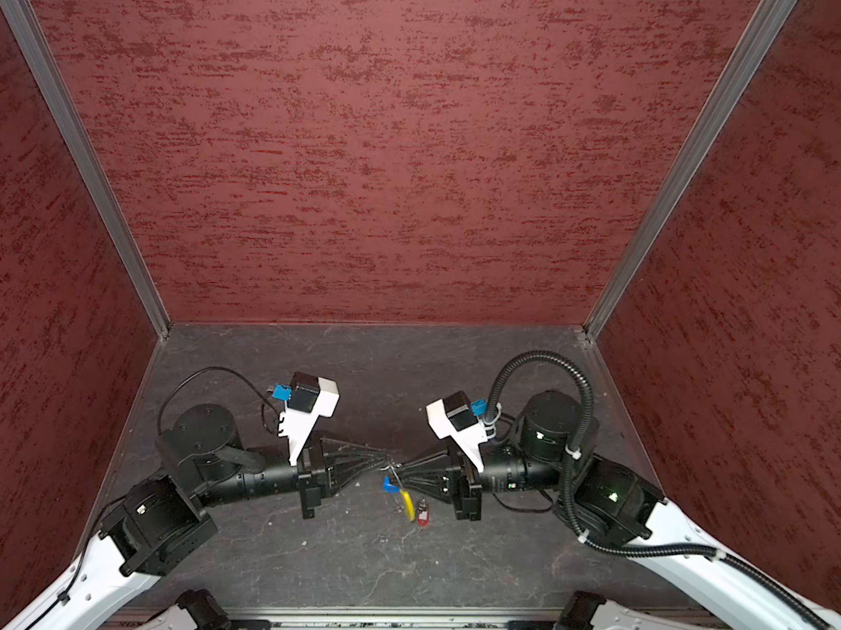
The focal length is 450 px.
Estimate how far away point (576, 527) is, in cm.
46.5
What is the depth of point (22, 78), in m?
0.760
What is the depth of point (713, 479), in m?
0.853
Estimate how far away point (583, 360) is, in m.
1.179
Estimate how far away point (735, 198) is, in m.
0.814
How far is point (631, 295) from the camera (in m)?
1.117
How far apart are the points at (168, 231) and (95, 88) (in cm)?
30.1
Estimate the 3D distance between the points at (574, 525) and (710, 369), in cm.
62.6
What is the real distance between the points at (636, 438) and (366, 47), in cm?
101.8
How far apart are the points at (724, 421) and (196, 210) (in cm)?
114.6
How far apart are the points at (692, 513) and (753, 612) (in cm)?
57.4
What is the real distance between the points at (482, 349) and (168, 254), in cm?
83.1
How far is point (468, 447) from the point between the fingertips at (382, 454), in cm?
9.7
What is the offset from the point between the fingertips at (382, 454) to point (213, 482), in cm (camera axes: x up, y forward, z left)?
-1.2, -7.9, 16.9
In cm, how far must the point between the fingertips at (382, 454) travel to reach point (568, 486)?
20.4
